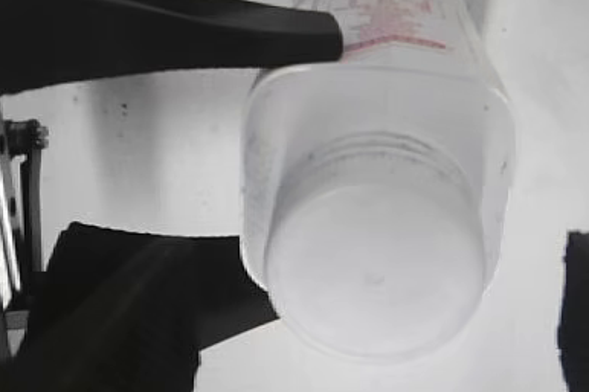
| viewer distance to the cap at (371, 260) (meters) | 0.13 |
